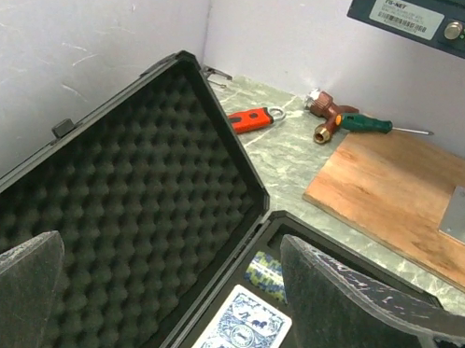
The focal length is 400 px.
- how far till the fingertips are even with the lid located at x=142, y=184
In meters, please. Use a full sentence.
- The axial distance from the jaws to the lid located at x=142, y=184 is 0.183m.
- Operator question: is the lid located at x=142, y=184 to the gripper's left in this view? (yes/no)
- Yes
